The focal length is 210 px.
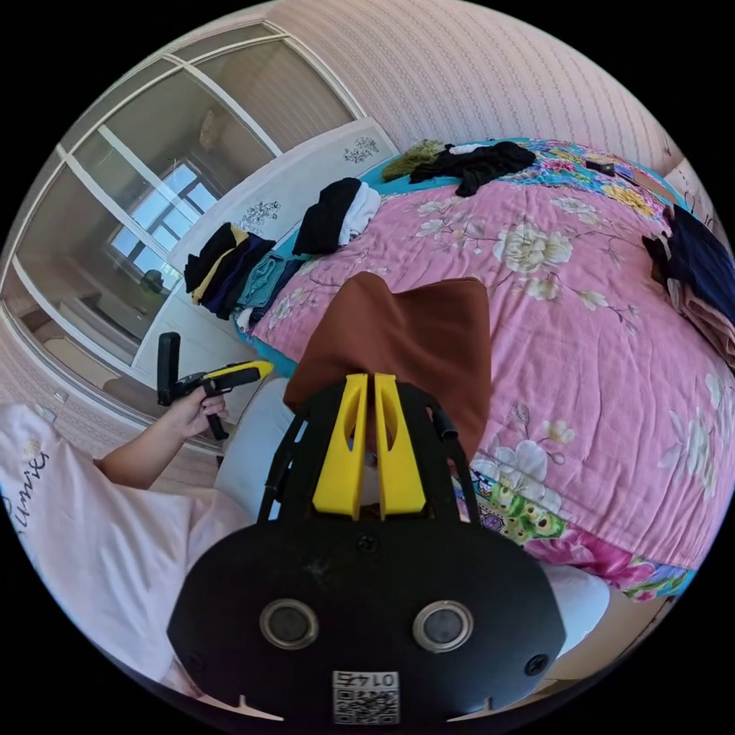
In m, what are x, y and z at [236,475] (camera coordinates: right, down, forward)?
(-0.212, 0.161, 0.287)

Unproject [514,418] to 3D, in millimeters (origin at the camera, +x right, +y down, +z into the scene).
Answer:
(163, 48, 204)

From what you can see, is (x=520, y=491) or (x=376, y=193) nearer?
(x=520, y=491)

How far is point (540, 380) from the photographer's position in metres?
0.20

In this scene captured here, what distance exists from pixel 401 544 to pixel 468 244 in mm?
496

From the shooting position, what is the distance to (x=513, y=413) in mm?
207

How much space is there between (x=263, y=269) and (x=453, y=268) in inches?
22.50

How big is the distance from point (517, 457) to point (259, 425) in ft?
1.35

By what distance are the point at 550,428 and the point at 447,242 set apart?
41.6cm

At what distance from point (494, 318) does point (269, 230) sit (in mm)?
1176

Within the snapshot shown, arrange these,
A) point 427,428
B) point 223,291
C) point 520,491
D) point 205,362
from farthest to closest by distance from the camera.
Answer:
point 205,362 > point 223,291 > point 520,491 > point 427,428

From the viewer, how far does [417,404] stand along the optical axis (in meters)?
0.10

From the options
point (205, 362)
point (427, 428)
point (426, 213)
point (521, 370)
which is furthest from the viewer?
point (205, 362)

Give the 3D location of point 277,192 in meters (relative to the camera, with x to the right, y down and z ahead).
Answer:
(-0.488, -0.984, 0.845)

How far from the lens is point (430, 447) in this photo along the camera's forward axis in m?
0.08

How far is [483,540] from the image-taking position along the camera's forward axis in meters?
0.04

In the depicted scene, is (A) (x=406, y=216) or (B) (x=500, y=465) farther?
(A) (x=406, y=216)

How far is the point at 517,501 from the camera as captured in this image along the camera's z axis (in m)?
0.18

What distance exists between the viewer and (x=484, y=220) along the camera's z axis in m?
0.38

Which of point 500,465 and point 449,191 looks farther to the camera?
point 449,191

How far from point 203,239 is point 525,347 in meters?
1.30

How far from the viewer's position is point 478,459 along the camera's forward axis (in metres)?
0.21

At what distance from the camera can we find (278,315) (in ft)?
1.94
